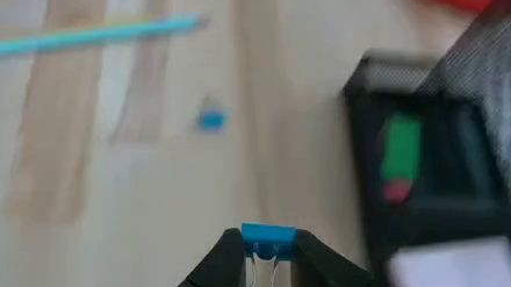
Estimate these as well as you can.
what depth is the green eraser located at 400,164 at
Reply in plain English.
In camera coordinates, the green eraser located at 400,164 has a depth of 24.4 centimeters.
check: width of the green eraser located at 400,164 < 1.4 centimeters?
No
